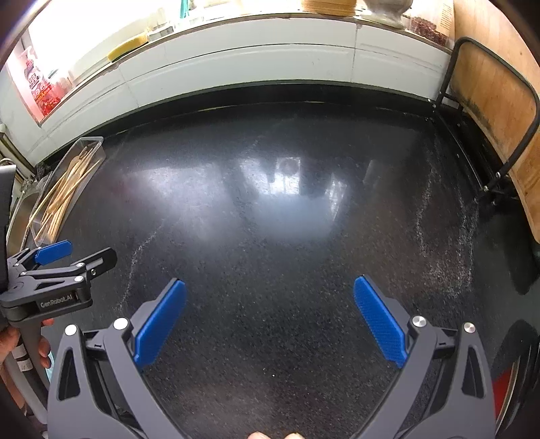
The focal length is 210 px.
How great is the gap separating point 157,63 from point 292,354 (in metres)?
0.487

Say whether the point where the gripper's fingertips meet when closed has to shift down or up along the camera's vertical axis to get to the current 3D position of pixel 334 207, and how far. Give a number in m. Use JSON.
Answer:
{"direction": "up", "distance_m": 0.053}

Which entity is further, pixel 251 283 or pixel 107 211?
pixel 107 211

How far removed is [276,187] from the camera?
0.819 feet

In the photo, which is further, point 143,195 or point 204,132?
point 204,132

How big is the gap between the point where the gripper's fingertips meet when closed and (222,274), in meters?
0.094

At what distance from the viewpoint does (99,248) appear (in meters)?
0.232

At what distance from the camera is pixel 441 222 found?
21.0 centimetres

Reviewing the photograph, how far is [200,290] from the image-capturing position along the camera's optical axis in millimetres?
199

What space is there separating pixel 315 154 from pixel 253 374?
273mm

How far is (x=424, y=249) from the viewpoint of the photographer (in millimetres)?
197

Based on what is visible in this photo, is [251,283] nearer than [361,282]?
No

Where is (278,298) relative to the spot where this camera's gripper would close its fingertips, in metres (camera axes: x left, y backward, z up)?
(-0.006, -0.062, -0.037)

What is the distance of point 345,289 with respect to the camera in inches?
7.44

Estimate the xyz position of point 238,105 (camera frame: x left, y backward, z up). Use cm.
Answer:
(6.2, -34.5, 22.0)

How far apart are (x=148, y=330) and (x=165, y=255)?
0.557 feet

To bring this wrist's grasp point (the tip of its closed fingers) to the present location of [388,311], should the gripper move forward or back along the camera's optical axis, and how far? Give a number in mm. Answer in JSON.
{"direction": "back", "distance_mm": 53}

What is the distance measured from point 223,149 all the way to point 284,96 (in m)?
0.161

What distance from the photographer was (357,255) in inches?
8.03

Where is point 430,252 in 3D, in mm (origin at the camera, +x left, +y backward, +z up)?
(-191, -194, -36)

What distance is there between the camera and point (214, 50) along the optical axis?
0.833 feet

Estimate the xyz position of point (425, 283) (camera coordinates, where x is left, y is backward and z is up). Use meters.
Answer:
(-0.174, -0.179, -0.069)

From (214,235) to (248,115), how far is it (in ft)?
0.727

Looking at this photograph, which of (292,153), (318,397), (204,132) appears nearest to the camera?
(318,397)

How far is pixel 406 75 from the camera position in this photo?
254 mm

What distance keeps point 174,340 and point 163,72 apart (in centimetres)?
43.5

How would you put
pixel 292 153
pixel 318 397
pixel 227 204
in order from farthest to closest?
pixel 292 153, pixel 227 204, pixel 318 397
